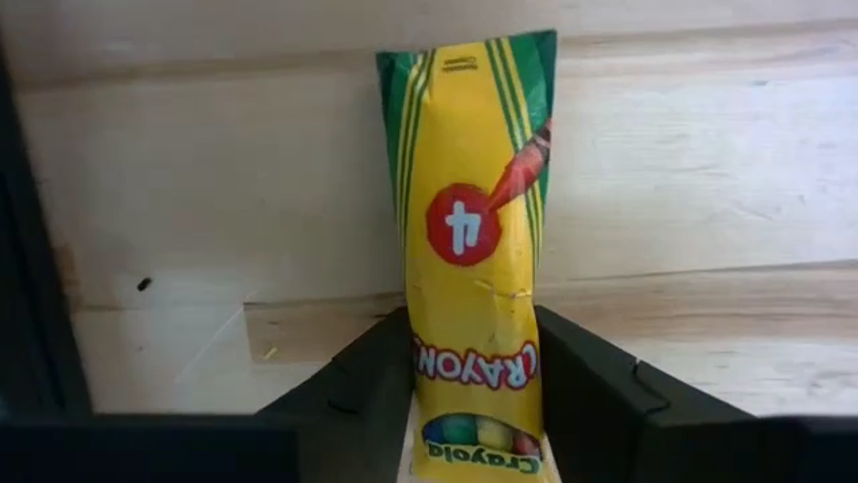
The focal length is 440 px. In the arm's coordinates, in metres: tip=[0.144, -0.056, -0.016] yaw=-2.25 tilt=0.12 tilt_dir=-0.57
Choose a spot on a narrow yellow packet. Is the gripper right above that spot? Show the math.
Narrow yellow packet: pixel (469, 91)
Going straight down, the gripper lands at: (473, 321)
Error right in the picture ≈ -0.003 m
Error up in the picture ≈ 0.053 m
Picture right, in the arm's axes = (cos(yaw), sin(yaw)) = (cos(-2.25), sin(-2.25)) = (-0.628, -0.778)
Picture up, in the arm's axes = (-sin(yaw), cos(yaw)) = (0.778, -0.628)
Move = error right × picture right + error up × picture up = -0.003 × (-0.628, -0.778) + 0.053 × (0.778, -0.628) = (0.043, -0.031) m
Target = tip + move = (0.144, -0.056) + (0.043, -0.031) = (0.187, -0.087) m
Length of the move = √(0.043² + (-0.031)²) = 0.053 m
Lined up (within 0.02 m)? 0.053 ≥ 0.02, so no
